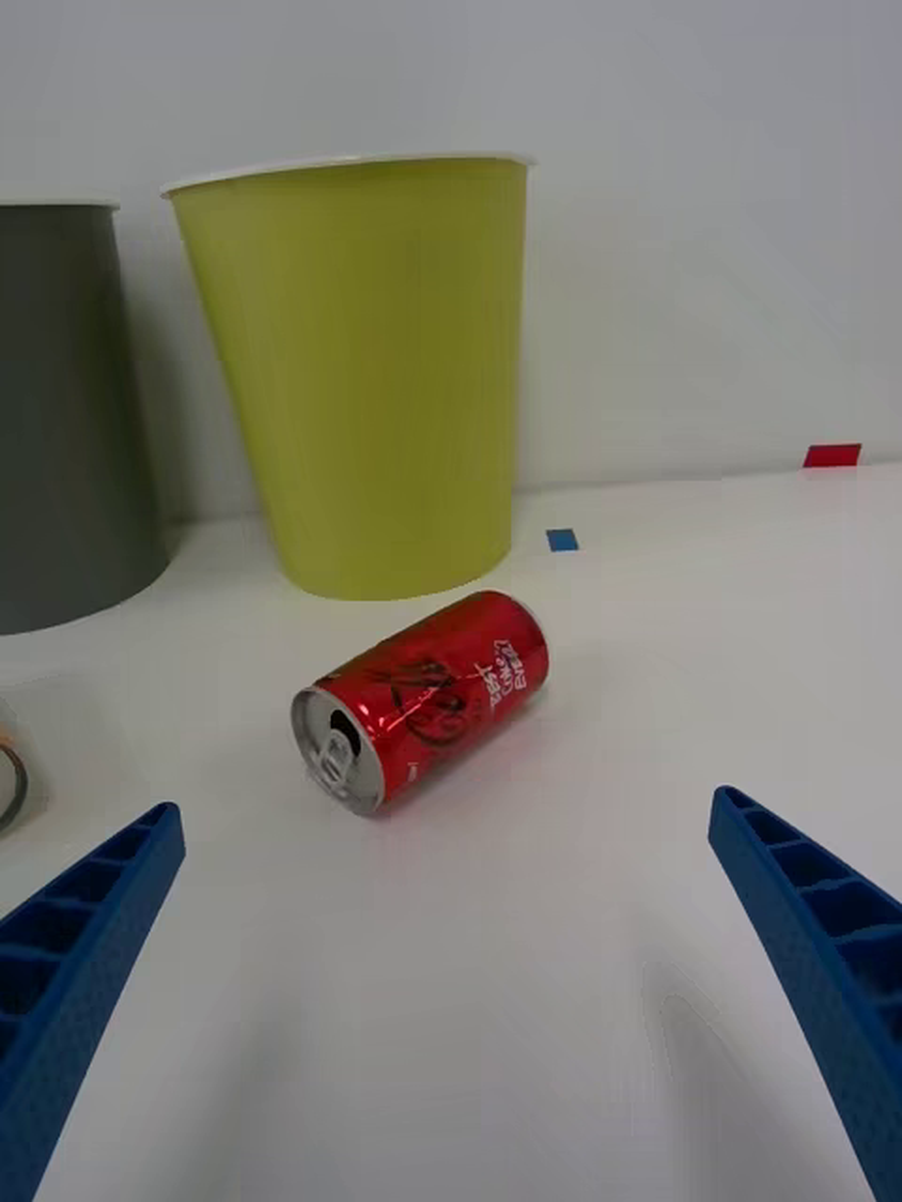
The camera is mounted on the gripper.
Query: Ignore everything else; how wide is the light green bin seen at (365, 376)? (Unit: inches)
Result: About 6.6 in
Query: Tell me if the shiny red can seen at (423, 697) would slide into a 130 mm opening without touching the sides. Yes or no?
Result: Yes
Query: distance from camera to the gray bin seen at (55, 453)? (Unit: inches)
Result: About 16.3 in
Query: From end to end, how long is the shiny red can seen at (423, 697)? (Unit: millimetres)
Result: About 113 mm
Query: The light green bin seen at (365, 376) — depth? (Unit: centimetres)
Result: About 37.6 cm
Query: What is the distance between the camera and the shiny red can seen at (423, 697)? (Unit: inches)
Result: About 10.8 in
